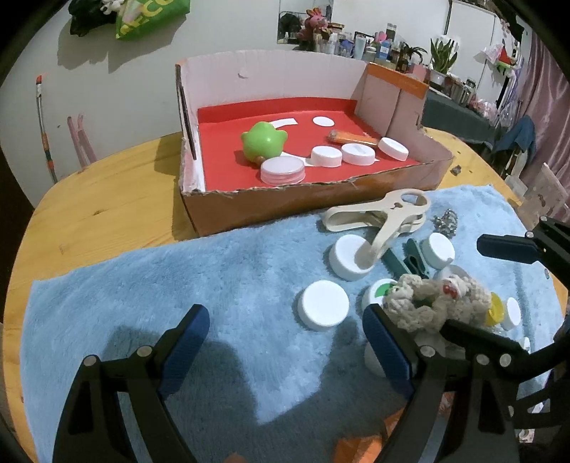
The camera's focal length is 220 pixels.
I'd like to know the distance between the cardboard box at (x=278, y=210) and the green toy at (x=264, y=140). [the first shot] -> Roughly 81 mm
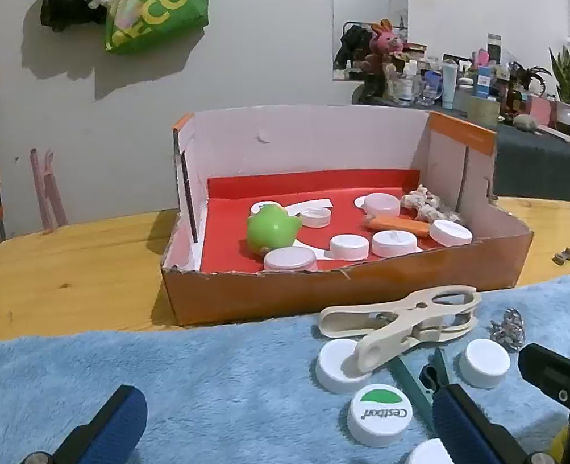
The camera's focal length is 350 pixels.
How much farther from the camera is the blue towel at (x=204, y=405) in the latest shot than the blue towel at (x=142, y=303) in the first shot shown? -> 43 mm
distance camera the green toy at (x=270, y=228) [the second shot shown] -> Roughly 274 mm
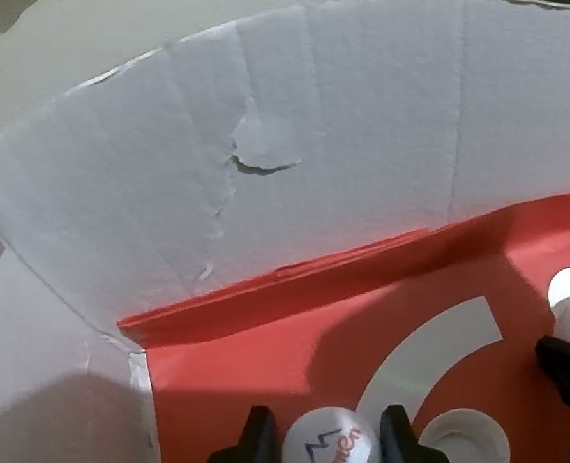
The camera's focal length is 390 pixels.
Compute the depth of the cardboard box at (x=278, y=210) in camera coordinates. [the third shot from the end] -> Roughly 151 mm
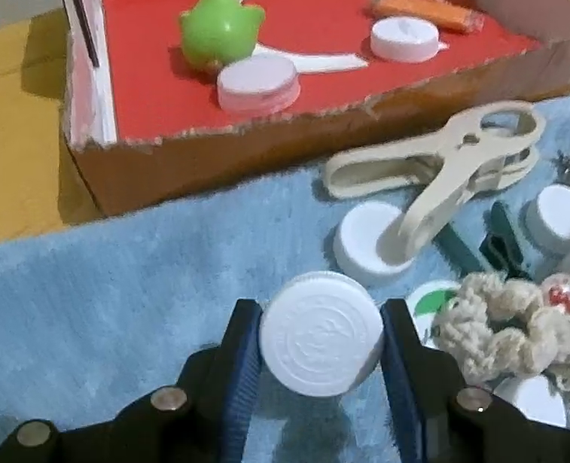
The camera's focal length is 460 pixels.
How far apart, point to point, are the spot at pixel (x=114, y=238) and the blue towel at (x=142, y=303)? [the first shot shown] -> Roughly 84 mm
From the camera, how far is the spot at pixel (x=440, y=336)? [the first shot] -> Roughly 97 mm
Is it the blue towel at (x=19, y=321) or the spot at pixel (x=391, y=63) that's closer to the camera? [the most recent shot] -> The blue towel at (x=19, y=321)
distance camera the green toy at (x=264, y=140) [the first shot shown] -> Roughly 184 mm
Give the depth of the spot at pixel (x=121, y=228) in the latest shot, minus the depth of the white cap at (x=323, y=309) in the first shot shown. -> 61 mm
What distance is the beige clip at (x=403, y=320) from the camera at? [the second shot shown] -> Roughly 183 mm
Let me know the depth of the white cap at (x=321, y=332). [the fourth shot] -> Roughly 109 mm
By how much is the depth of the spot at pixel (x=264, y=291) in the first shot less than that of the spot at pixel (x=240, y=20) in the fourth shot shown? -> 84 mm
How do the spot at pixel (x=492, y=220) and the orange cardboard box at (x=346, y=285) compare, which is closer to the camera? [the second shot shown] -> The orange cardboard box at (x=346, y=285)
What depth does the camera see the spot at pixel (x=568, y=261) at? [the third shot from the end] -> Roughly 292 mm
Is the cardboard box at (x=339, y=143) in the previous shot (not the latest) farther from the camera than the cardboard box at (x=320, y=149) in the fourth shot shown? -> Nope
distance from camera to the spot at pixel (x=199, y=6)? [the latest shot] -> Roughly 216 mm
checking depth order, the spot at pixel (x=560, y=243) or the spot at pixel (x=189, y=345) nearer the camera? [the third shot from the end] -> The spot at pixel (x=189, y=345)
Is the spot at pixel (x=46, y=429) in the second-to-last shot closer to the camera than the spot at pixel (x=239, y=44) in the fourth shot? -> Yep
